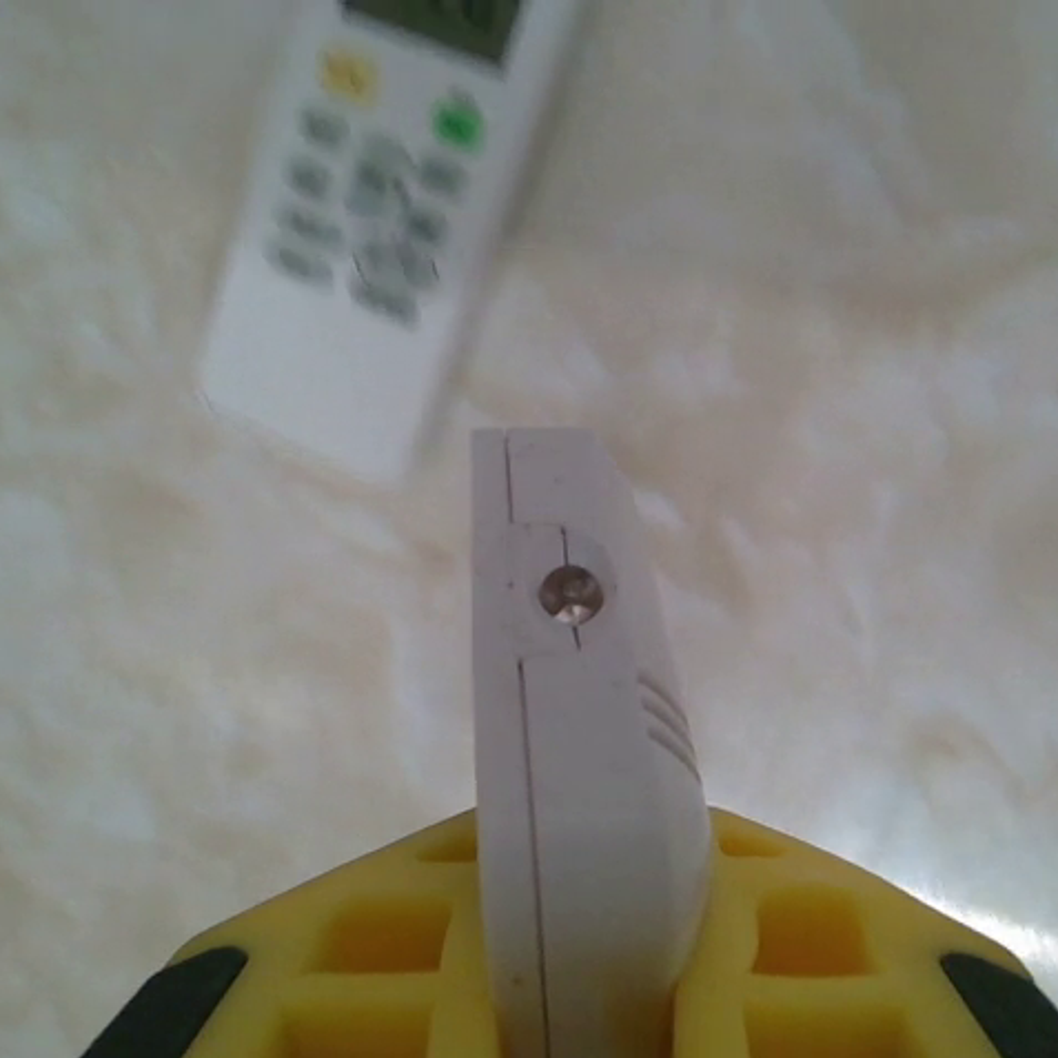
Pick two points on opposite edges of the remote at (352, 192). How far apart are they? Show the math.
Physical size ≈ 5.6 cm
Opposite edges: (253, 155), (494, 245)
Size in the image = √((494 − 253)² + (245 − 155)²) = 257 px
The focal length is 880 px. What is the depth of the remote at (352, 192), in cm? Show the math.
Depth = focal length × physical size / size in the image = 880 × 5.6 / 257 = 19.2 cm
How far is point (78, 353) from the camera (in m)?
0.221
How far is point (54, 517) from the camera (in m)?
0.231
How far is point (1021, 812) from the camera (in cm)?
18.9
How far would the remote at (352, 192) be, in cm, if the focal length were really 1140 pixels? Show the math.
Depth = focal length × physical size / size in the image = 1140 × 5.6 / 257 = 24.8 cm
